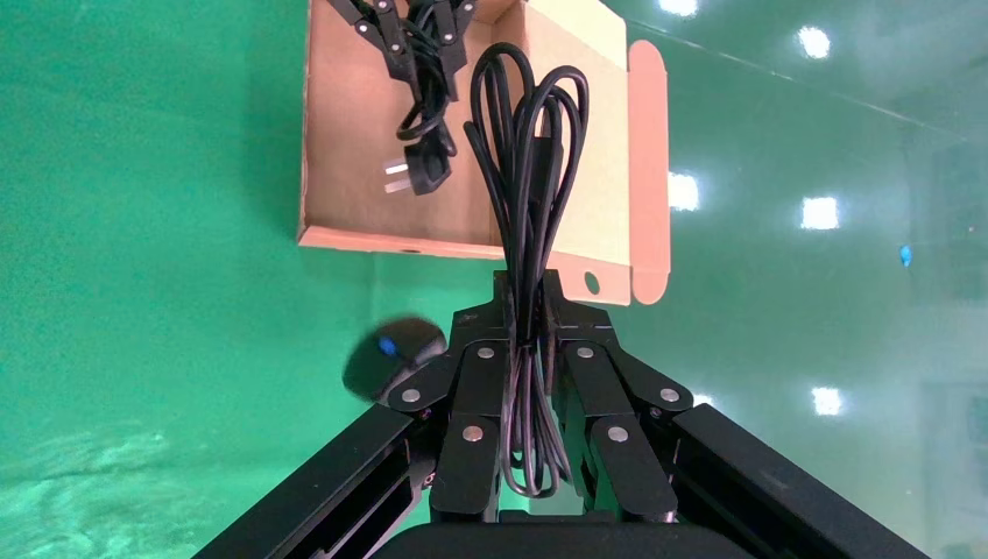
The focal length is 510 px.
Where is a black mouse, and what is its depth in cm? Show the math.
Location: (393, 352)
Endpoints: (351, 390), (430, 321)
Size in pixels = sqrt((430 - 351)^2 + (390 - 321)^2) = 105 px
Real size: about 8.6 cm
Depth = focal length * real size / size in pixels = 510 * 8.6 / 105 = 41.8 cm
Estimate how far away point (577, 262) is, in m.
0.51
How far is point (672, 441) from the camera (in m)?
0.10
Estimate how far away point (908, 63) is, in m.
0.87
